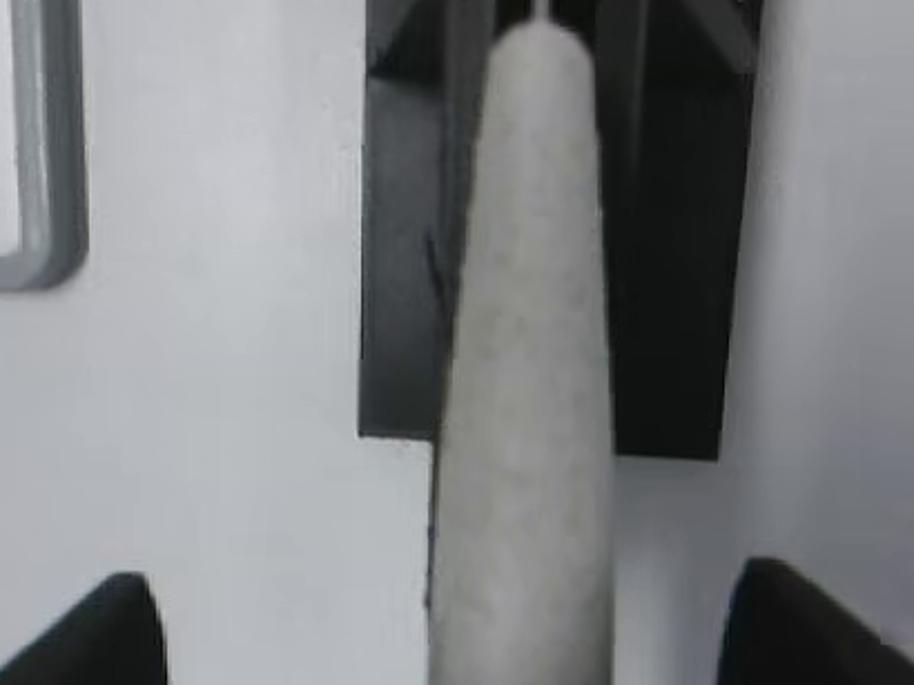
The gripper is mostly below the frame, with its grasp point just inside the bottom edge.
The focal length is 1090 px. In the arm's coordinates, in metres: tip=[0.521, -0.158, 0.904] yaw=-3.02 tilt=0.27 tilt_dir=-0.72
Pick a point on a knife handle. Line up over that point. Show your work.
Knife handle: pixel (520, 469)
Going straight down, the gripper lands at: (538, 418)
Gap right in the image ~ 0.010 m
Gap up in the image ~ 0.027 m (as if seen from straight overhead; perspective puts the point's pixel below the landing spot)
Image right, in the arm's axes = (cos(yaw), sin(yaw)) = (cos(-3.02), sin(-3.02)) = (-0.993, -0.121)
Image up, in the arm's axes = (-sin(yaw), cos(yaw)) = (0.121, -0.993)
Move = gap right * image right + gap up * image up = 0.010 * (-0.993, -0.121) + 0.027 * (0.121, -0.993) = (-0.007, -0.028) m
Goal = tip + move = (0.521, -0.158) + (-0.007, -0.028) = (0.514, -0.186) m
Distance to move = sqrt((-0.007)**2 + (-0.028)**2) = 0.029 m
Lined up to begin with (within 0.02 m)? 0.029 >= 0.02, so no
